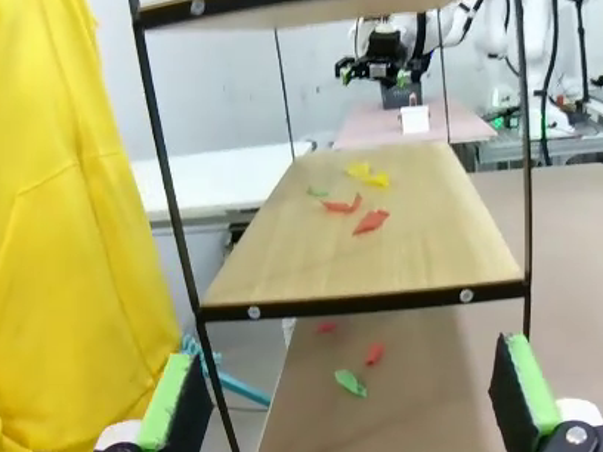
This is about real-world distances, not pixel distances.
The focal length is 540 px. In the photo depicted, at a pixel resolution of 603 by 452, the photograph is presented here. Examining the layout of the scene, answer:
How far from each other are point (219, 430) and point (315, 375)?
1353 mm

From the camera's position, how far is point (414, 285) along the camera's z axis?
0.310m

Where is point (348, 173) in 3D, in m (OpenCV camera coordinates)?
(0.049, -0.055, 0.564)

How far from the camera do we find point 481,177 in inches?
40.20

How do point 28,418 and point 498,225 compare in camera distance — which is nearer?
point 28,418

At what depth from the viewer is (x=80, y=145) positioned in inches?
20.71

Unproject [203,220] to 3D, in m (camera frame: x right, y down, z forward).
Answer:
(-0.221, -0.011, 1.191)

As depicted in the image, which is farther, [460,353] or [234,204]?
[234,204]

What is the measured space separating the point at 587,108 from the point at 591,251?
69.97 inches

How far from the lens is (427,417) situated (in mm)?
426

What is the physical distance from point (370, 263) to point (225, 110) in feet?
10.544

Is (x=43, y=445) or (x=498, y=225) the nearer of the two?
(x=43, y=445)

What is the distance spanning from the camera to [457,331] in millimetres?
544

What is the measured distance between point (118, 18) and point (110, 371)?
6.199 ft

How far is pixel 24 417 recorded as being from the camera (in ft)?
1.483

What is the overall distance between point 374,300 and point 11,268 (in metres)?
0.335

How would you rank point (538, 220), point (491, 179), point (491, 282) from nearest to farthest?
point (491, 282) → point (538, 220) → point (491, 179)

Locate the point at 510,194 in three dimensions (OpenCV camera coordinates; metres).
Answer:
(0.376, -0.054, 0.913)

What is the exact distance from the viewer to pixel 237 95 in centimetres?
363.3

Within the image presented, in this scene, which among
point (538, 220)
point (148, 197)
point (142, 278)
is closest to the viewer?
point (142, 278)

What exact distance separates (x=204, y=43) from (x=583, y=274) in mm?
2929

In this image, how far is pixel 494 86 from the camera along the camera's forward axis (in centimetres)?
259.7

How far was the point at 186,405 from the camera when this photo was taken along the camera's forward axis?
0.122 m
